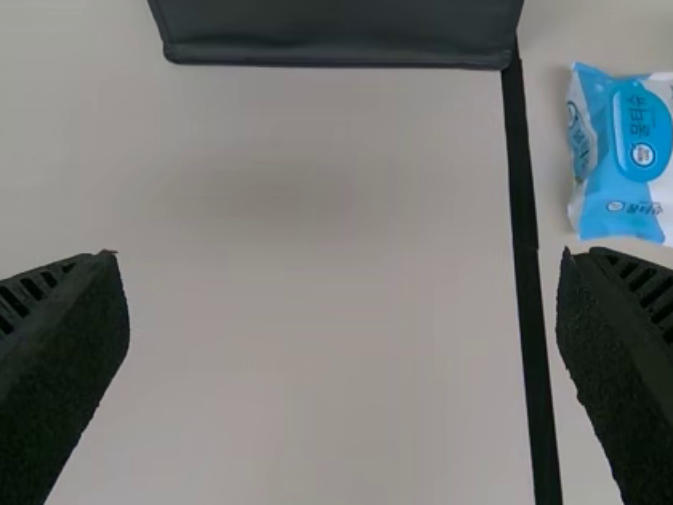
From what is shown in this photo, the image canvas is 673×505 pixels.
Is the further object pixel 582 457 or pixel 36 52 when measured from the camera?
pixel 36 52

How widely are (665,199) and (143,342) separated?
0.380 metres

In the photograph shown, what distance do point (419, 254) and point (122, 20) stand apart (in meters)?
0.346

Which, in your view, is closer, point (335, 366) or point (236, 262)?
point (335, 366)

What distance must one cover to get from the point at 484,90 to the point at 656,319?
1.514 ft

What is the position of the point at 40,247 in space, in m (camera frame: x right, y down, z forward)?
(-0.221, -0.004, 0.489)

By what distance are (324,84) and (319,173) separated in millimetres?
87

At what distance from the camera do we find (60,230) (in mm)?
494

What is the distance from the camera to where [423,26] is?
495 mm

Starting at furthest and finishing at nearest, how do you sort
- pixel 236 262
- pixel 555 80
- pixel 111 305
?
pixel 555 80, pixel 236 262, pixel 111 305

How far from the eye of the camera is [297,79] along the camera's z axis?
535 mm

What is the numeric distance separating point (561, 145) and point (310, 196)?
208 mm

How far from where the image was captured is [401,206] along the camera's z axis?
0.484m

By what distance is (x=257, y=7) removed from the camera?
0.491 m

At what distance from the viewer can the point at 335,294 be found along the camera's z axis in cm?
45.9

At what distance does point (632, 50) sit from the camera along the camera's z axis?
52.9cm

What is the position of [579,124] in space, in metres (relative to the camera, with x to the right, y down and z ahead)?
(0.188, -0.099, 0.470)

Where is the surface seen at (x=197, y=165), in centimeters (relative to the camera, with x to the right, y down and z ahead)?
(-10.9, -6.9, 50.8)

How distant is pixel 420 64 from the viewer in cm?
52.6

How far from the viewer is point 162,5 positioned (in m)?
0.498

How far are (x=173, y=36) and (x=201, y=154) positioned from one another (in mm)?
107

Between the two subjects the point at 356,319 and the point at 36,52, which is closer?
the point at 356,319

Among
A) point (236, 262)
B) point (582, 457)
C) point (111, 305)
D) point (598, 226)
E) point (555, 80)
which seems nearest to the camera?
point (111, 305)
